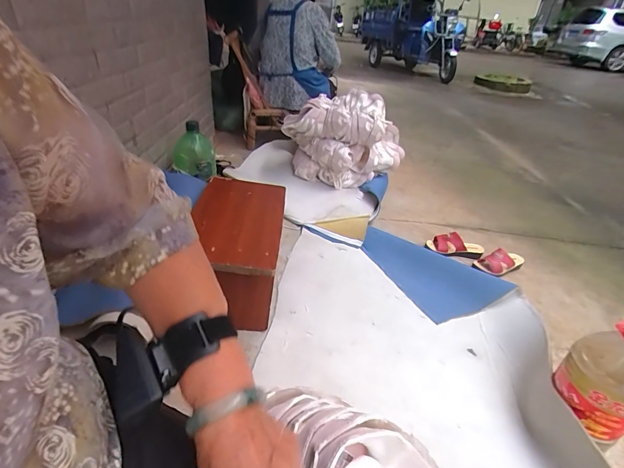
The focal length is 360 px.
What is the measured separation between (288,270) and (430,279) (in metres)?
0.48

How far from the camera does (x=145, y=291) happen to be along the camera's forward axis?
297 mm

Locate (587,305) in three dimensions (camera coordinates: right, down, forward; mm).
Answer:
(913, 238, 1193)

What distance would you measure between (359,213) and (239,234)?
700mm

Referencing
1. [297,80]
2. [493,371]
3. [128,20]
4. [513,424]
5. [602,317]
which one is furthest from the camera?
[297,80]

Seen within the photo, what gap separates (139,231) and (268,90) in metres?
1.82

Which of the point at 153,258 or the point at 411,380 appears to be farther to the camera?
the point at 411,380

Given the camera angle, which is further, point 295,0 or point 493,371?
point 295,0

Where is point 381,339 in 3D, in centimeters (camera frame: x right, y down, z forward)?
(19.1, 28.8, 98.6)

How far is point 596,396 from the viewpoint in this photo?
0.68m

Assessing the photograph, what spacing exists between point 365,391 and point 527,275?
32.54 inches

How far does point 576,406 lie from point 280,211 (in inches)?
31.02

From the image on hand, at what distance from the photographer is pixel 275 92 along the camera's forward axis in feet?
6.25

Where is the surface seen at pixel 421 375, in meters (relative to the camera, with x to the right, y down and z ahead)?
(0.276, 0.356, 0.905)

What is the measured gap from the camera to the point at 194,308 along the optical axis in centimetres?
30.2

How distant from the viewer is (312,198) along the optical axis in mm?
1599

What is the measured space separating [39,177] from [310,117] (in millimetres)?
1488

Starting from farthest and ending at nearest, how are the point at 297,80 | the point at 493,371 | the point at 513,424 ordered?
the point at 297,80 > the point at 493,371 > the point at 513,424

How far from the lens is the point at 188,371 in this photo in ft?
0.92

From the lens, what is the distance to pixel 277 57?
1.82 m

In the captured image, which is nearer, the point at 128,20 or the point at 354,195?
the point at 128,20

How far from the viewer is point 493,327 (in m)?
1.04

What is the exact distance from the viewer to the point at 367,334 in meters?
0.99
